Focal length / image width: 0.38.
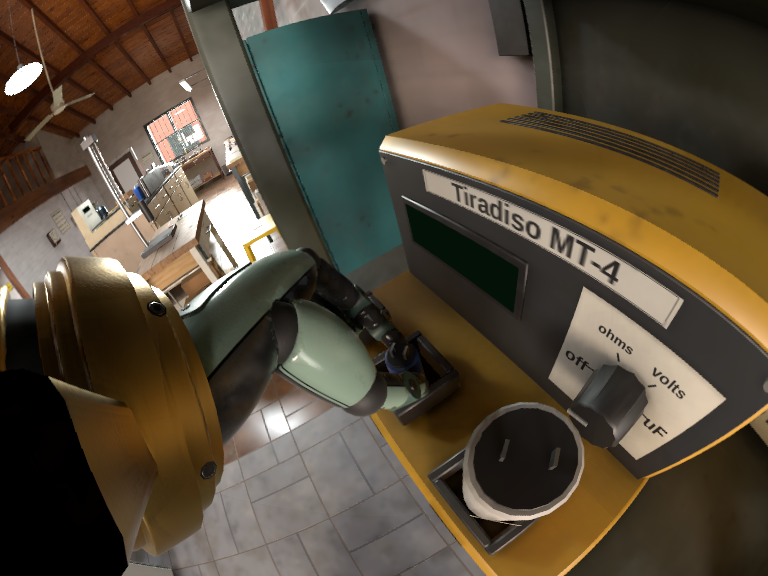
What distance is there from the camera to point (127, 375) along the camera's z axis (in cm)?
2.7

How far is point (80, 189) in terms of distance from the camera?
12.121ft

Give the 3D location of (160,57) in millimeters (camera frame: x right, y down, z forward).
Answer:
(-4679, -4826, 3365)

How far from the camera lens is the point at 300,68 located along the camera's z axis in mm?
502

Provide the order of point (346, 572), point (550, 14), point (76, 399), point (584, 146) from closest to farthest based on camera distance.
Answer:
1. point (76, 399)
2. point (584, 146)
3. point (550, 14)
4. point (346, 572)

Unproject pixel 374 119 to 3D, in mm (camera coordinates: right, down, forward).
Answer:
(-24, -432, 658)

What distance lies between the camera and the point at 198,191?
20.173 ft

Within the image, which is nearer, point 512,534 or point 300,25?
point 512,534

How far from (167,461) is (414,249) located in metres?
0.198

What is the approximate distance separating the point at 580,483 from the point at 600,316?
0.092m

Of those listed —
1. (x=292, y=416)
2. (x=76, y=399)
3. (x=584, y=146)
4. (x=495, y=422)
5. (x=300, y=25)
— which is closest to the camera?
(x=76, y=399)

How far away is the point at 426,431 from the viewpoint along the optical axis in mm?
146

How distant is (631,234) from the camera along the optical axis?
64mm

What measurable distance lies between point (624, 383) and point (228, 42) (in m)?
0.275

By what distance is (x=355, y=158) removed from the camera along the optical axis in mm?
695

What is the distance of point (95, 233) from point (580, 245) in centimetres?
316.3

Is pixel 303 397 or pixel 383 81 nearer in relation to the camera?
pixel 383 81

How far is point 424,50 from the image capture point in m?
0.460

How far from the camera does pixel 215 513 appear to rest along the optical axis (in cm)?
93.6

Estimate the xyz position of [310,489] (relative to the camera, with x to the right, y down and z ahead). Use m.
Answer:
(-0.314, 0.861, 1.005)

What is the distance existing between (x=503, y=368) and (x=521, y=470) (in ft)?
0.351

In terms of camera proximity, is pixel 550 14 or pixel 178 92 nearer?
pixel 550 14

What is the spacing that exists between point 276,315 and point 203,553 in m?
1.663
